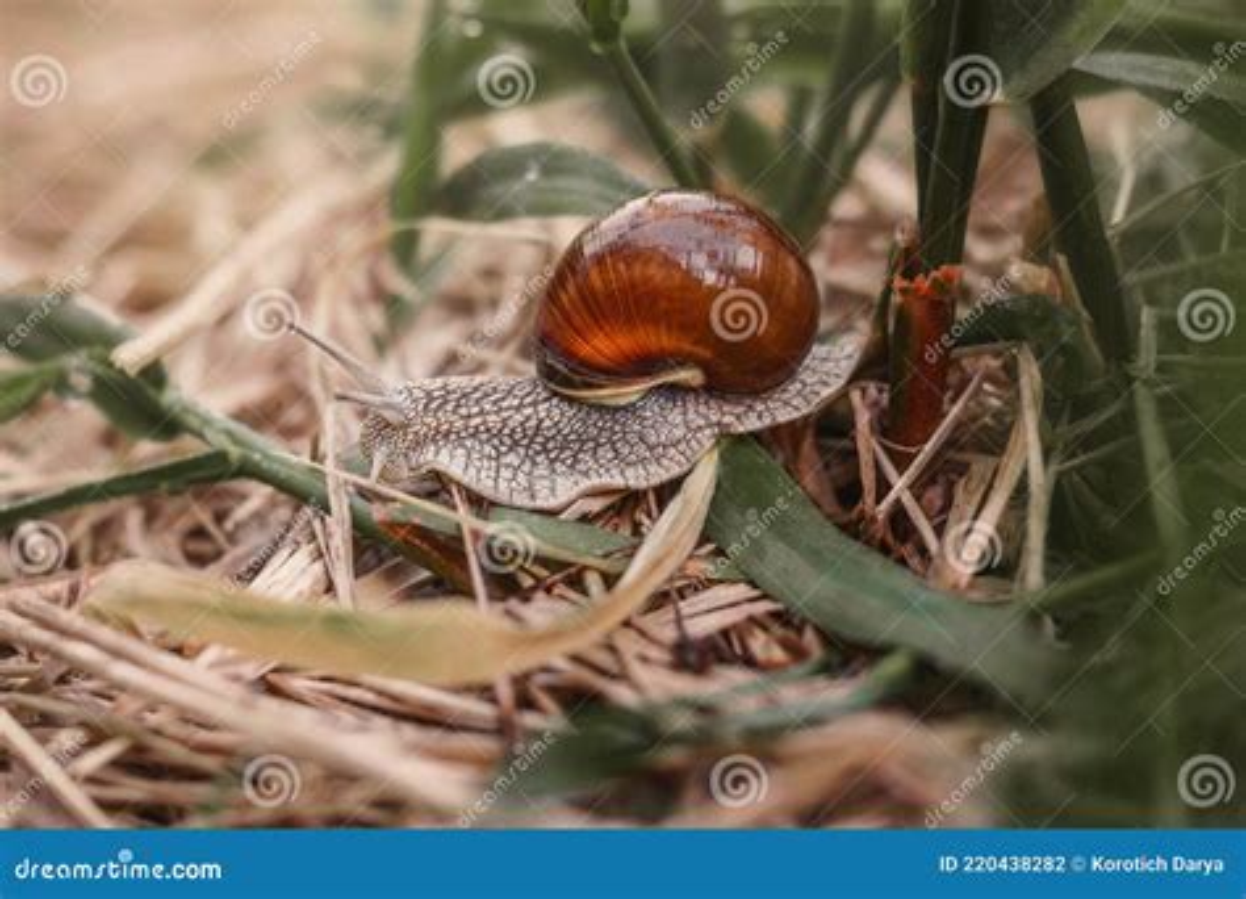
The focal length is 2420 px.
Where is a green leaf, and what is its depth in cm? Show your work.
Location: (697, 726)
Edges: (503, 768), (913, 674)
Apparent size = √((913 − 503)² + (768 − 674)²) = 421 px
Physical size ≈ 5.5 cm
Distance = focal length × physical size ÷ apparent size = 2420 × 5.5 ÷ 421 = 31.6 cm
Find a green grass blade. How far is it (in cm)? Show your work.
Location: (860, 582)
Edges: (716, 495), (1039, 687)
Apparent size = √((1039 − 716)² + (687 − 495)²) = 376 px
Physical size ≈ 5.2 cm
Distance = focal length × physical size ÷ apparent size = 2420 × 5.2 ÷ 376 = 33.5 cm
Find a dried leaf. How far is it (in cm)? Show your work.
Location: (408, 629)
Edges: (98, 613), (687, 555)
Apparent size = √((687 − 98)² + (613 − 555)²) = 592 px
Physical size ≈ 7.9 cm
Distance = focal length × physical size ÷ apparent size = 2420 × 7.9 ÷ 592 = 32.3 cm
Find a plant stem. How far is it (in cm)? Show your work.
Location: (1079, 216)
Edges: (1044, 88), (1118, 361)
Apparent size = √((1118 − 1044)² + (361 − 88)²) = 283 px
Physical size ≈ 4.1 cm
Distance = focal length × physical size ÷ apparent size = 2420 × 4.1 ÷ 283 = 35.1 cm
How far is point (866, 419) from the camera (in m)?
0.364
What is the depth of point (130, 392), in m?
0.379
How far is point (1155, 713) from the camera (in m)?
0.310
